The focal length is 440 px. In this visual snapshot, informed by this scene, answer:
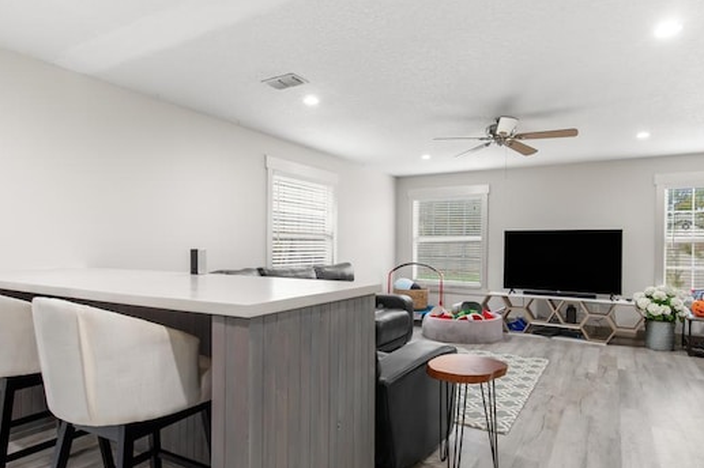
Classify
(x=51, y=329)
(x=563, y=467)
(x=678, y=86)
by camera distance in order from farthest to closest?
(x=678, y=86), (x=563, y=467), (x=51, y=329)

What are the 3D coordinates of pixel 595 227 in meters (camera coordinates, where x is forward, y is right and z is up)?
(5.93, 3.37, 0.08)

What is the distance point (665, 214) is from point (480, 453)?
470 cm

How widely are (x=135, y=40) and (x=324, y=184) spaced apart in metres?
3.18

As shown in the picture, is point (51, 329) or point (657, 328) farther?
point (657, 328)

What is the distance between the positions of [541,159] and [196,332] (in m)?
5.15

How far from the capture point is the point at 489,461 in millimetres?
2416

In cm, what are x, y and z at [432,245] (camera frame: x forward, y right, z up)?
(728, 135, -20)

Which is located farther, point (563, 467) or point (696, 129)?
point (696, 129)

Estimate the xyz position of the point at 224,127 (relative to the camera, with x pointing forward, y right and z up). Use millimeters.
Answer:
(4379, -1244, 1042)

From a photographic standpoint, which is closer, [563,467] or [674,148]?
[563,467]

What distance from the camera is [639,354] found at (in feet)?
15.8

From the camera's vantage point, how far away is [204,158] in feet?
13.8

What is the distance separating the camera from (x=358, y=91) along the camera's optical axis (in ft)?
11.5

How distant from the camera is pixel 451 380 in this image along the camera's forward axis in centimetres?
205

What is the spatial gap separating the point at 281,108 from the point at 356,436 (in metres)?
2.99

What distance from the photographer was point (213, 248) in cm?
426

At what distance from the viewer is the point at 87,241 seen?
3.26 metres

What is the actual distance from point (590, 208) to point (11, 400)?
6.33m

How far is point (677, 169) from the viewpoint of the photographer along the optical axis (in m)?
5.42

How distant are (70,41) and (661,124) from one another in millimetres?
4874

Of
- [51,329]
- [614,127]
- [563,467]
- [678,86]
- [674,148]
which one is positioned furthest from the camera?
[674,148]

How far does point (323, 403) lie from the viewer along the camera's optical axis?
1574 millimetres
